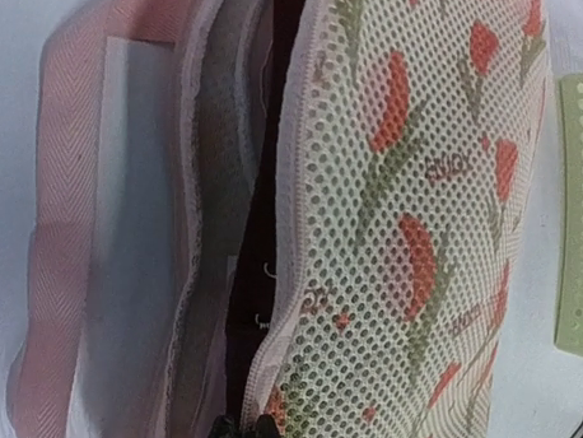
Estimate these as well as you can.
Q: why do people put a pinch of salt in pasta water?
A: it seasons the pasta while it cooks.
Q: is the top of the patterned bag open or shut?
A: it's open, with a gap between its two sides.
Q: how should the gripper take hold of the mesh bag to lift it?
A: grab it by the pink strap and lift slowly so nothing inside falls out.
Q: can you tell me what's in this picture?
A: a close-up of a mesh bag with a red flower print and a pink strap, with something dark inside it and part of a green object off to the right.
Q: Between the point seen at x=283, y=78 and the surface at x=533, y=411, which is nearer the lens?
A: point seen at x=283, y=78
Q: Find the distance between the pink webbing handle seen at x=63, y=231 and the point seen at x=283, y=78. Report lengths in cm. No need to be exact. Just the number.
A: 8
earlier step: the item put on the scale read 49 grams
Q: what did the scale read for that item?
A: 49 grams
